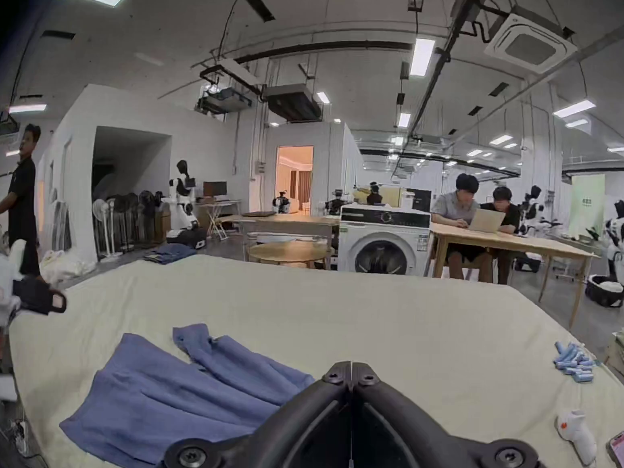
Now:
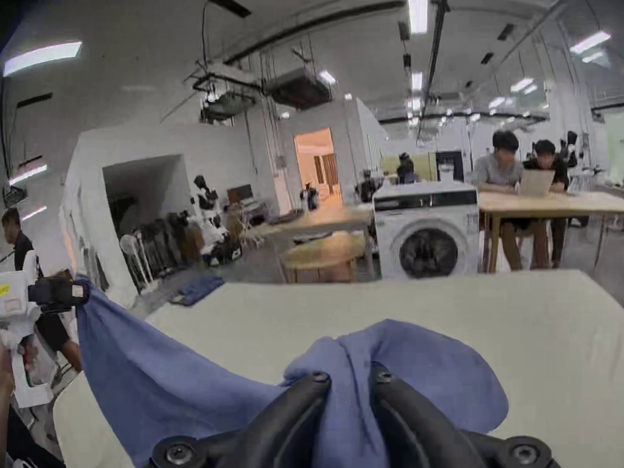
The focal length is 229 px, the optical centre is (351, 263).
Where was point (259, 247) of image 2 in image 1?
[222, 243]
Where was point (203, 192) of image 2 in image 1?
[182, 177]
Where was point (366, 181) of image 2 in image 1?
[337, 199]
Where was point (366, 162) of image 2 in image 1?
[339, 185]
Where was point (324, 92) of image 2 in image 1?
[316, 111]
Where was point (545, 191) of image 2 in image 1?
[495, 229]
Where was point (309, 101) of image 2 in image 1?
[300, 116]
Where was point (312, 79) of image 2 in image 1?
[308, 96]
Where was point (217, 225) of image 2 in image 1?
[188, 212]
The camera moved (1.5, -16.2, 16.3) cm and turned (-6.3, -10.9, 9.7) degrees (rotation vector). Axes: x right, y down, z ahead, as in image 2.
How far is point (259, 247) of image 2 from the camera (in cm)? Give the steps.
In image 1: (222, 243)
Lens distortion: too large to triangulate
Estimated depth ≈ 417.4 cm
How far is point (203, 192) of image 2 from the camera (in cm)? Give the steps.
In image 1: (182, 177)
Lens distortion: too large to triangulate
Estimated depth ≈ 316.5 cm
